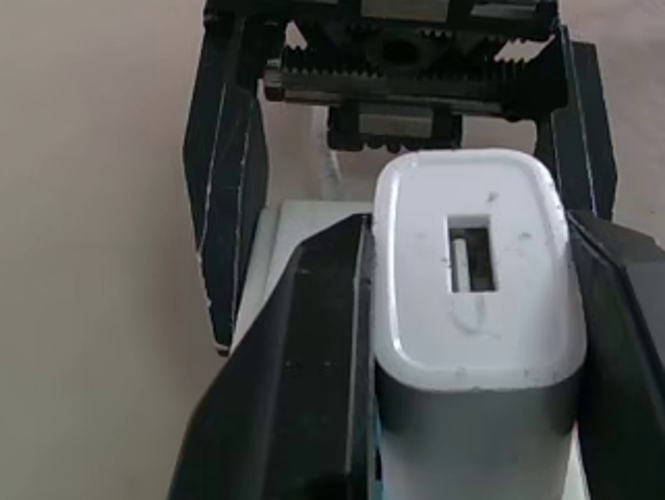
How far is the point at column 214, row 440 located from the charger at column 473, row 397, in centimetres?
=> 2.8 centimetres
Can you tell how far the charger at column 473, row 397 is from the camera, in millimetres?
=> 81 millimetres
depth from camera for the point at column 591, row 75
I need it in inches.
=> 6.8 inches
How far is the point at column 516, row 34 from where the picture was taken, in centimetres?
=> 18.0 centimetres
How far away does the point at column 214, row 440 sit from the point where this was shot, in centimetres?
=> 6.6 centimetres
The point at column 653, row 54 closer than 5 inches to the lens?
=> no
